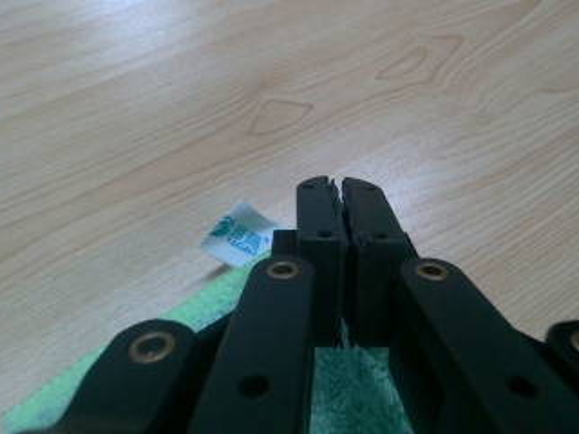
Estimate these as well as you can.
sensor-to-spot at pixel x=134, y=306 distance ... 13.1 cm
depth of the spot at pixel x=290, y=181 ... 15.6 cm
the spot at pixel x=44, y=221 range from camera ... 14.0 cm
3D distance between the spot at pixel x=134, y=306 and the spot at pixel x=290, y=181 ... 7.2 cm
